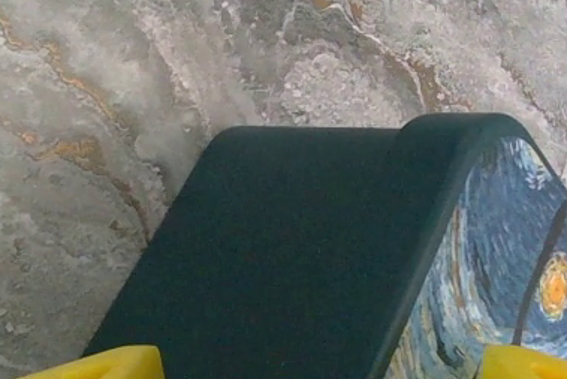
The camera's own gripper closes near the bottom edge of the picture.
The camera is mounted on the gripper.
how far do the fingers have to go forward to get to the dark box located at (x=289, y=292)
About 0.5cm
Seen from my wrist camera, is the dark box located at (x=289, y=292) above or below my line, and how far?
Up by 1.2cm
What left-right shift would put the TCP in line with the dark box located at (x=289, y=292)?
Left by 0.4cm
